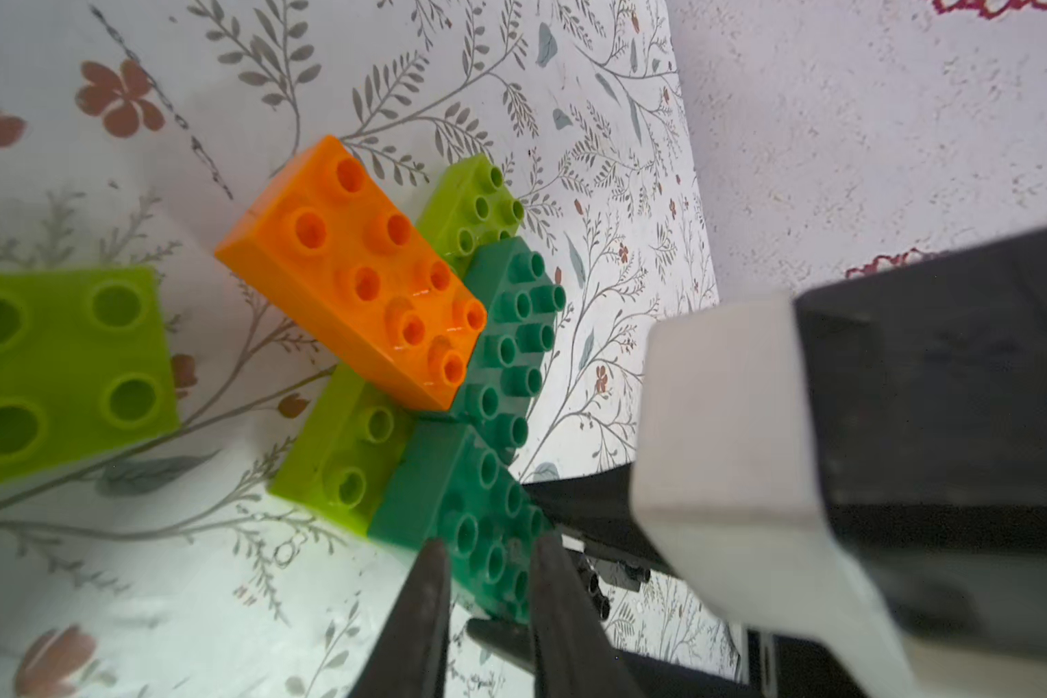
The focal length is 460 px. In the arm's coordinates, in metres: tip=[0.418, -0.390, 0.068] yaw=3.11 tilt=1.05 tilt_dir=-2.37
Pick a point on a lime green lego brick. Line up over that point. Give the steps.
Lime green lego brick: at (20, 367)
Going straight down, the gripper lands at: (346, 515)
Gap right in the image ≈ -0.071 m
Gap up in the image ≈ 0.035 m
Image right, in the arm's axes = (cos(yaw), sin(yaw)) = (cos(3.11), sin(3.11)) = (-1.000, 0.032)
Image up, in the arm's axes = (-sin(yaw), cos(yaw)) = (-0.032, -1.000)
Move = gap right * image right + gap up * image up = -0.071 * (-1.000, 0.032) + 0.035 * (-0.032, -1.000) = (0.070, -0.037) m
Target = tip + move = (0.418, -0.390) + (0.070, -0.037) = (0.488, -0.427) m
Length of the move = sqrt(0.070^2 + (-0.037)^2) = 0.079 m
Lined up before the move (within 0.02 m)? 0.079 >= 0.02, so no
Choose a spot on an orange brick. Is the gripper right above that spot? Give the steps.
Orange brick: at (321, 245)
Going straight down, the gripper lands at: (346, 515)
Gap right in the image ≈ -0.033 m
Gap up in the image ≈ 0.059 m
Image right, in the arm's axes = (cos(yaw), sin(yaw)) = (cos(3.11), sin(3.11)) = (-1.000, 0.032)
Image up, in the arm's axes = (-sin(yaw), cos(yaw)) = (-0.032, -1.000)
Move = gap right * image right + gap up * image up = -0.033 * (-1.000, 0.032) + 0.059 * (-0.032, -1.000) = (0.031, -0.060) m
Target = tip + move = (0.418, -0.390) + (0.031, -0.060) = (0.449, -0.450) m
Length of the move = sqrt(0.031^2 + (-0.060)^2) = 0.068 m
Lined up (within 0.02 m)? 0.068 >= 0.02, so no
